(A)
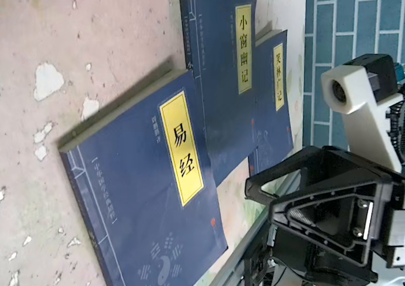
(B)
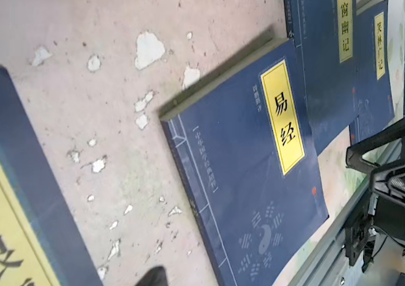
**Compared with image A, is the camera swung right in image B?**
no

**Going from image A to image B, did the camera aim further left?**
yes

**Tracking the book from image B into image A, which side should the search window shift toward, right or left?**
left

